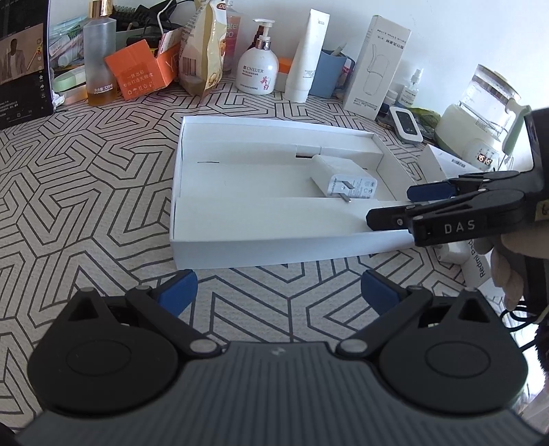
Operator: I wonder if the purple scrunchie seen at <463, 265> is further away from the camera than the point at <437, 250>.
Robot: No purple scrunchie visible
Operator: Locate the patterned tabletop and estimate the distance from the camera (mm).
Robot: <86, 178>, 219 mm
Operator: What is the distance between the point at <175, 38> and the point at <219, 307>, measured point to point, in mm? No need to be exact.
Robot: 427
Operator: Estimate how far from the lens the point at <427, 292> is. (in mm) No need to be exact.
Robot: 83
